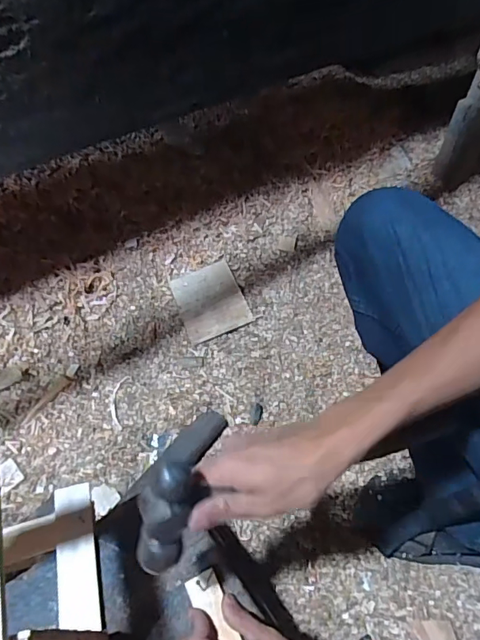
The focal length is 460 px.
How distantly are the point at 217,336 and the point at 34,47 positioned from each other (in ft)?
1.57

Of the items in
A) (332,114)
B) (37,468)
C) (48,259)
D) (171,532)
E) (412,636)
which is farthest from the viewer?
(332,114)

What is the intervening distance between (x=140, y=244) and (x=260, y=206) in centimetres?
23.0

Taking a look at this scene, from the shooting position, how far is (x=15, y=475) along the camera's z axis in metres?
0.63

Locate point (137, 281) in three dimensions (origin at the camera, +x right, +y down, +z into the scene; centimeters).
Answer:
(-16.7, -6.4, 75.3)

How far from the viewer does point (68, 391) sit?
2.263ft

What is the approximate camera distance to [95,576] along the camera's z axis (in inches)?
18.01

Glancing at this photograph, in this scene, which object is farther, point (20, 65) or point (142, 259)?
point (142, 259)

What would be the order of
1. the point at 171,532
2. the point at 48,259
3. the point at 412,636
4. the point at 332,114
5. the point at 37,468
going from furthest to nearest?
the point at 332,114, the point at 48,259, the point at 37,468, the point at 412,636, the point at 171,532

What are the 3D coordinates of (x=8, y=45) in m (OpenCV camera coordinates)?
(-0.164, -0.195, 0.327)

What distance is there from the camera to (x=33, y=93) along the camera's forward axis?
0.36 m

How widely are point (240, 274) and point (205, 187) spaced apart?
0.17m

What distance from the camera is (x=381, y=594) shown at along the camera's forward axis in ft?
1.77

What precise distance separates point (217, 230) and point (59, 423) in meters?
0.40

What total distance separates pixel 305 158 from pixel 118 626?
78.1 cm

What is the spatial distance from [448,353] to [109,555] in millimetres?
382

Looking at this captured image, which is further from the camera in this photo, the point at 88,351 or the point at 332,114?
the point at 332,114

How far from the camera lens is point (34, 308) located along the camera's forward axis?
70.0 centimetres

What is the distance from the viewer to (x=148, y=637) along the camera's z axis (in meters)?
0.43

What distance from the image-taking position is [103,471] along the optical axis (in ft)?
2.08

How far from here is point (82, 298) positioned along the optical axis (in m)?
0.73

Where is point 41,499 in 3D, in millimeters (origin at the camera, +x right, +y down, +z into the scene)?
(-267, 242, 617)

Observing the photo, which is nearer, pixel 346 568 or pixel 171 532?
pixel 171 532
